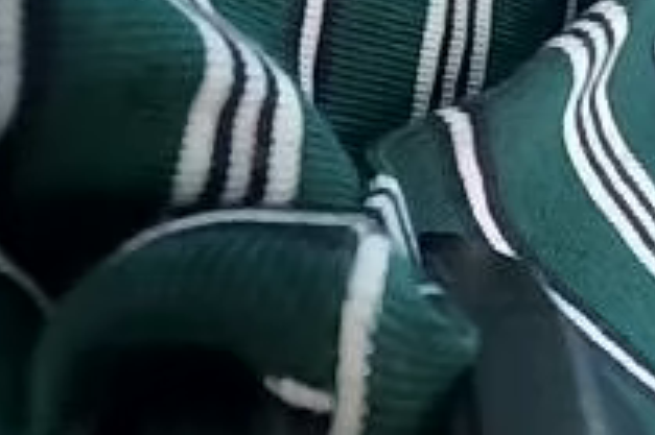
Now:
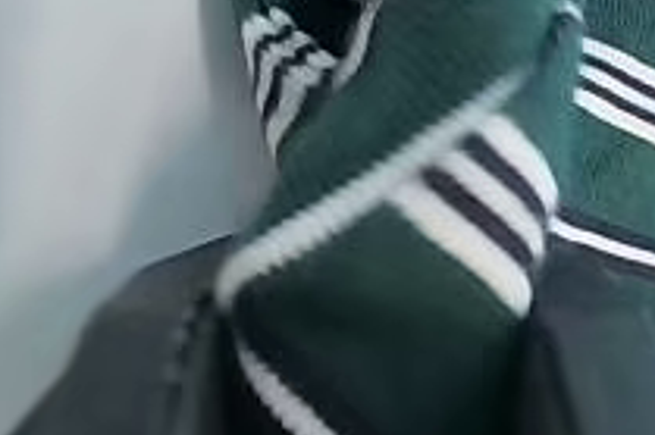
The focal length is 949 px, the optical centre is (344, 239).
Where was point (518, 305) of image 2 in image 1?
moved
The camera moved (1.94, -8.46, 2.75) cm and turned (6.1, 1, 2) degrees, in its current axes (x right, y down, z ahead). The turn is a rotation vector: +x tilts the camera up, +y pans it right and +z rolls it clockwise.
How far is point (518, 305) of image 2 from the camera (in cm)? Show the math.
In image 1: it moved, so can't triangulate
Estimated depth ≈ 7.0 cm
